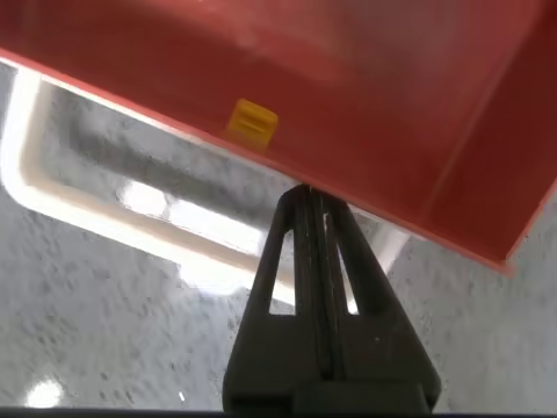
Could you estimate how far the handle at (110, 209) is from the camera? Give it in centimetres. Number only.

17

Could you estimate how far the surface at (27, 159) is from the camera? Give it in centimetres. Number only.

16

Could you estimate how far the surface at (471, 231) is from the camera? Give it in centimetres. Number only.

15

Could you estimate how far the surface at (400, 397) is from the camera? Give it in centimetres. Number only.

6

